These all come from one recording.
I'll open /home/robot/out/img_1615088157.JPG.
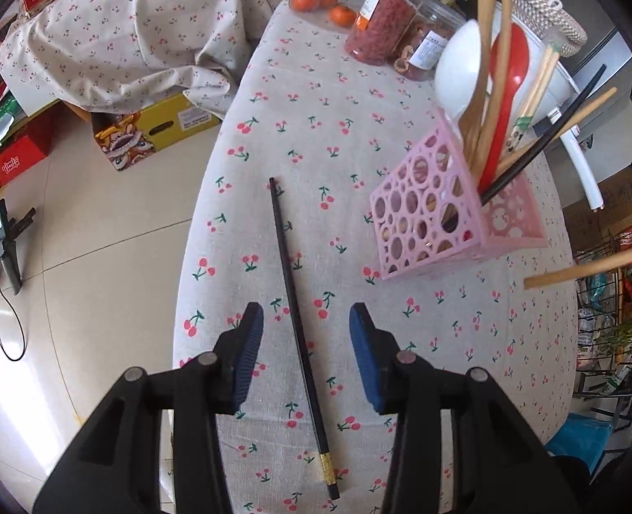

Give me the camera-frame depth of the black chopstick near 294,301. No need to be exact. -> 16 cm.
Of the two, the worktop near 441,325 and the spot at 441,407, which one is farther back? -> The worktop near 441,325.
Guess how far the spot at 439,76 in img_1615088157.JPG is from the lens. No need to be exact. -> 8 cm.
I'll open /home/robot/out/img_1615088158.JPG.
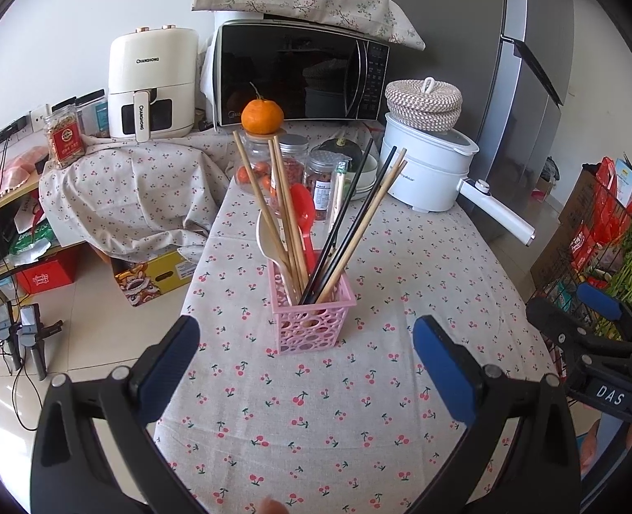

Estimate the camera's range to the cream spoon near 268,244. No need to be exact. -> 24 cm.
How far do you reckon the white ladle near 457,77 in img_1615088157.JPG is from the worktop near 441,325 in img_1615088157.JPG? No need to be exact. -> 18 cm.
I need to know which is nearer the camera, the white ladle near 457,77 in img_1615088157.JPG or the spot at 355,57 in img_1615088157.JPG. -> The white ladle near 457,77 in img_1615088157.JPG.
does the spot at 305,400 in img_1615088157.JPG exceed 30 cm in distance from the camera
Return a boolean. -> False
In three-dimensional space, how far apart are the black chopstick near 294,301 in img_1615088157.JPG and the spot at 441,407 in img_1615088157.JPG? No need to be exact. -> 11 cm.
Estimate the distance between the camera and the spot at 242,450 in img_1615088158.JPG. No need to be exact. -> 19 cm.
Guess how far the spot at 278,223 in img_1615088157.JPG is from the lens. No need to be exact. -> 17 cm.
